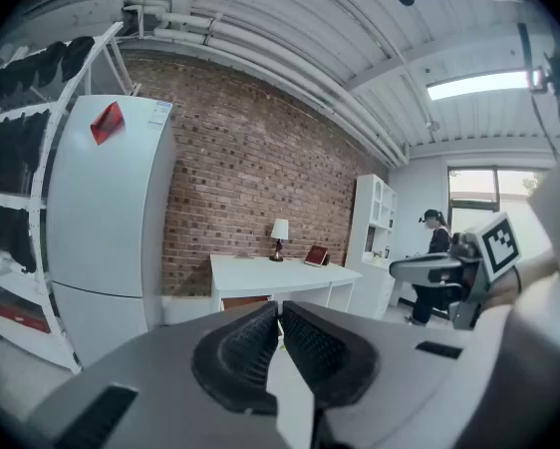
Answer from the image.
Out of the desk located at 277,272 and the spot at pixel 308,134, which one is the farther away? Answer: the spot at pixel 308,134
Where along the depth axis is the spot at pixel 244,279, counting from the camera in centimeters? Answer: 81.7 cm
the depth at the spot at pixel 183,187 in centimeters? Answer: 101.6 cm
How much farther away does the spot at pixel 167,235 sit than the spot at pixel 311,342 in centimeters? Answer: 91.1 cm
